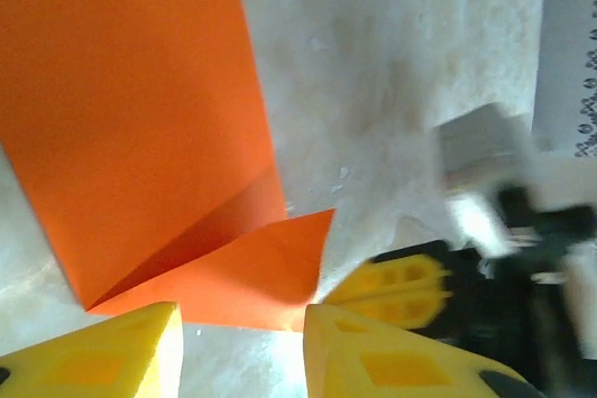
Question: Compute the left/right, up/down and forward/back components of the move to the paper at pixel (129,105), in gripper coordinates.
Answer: left 3.7 cm, up 2.6 cm, forward 6.7 cm

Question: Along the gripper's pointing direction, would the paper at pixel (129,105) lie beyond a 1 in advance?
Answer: yes

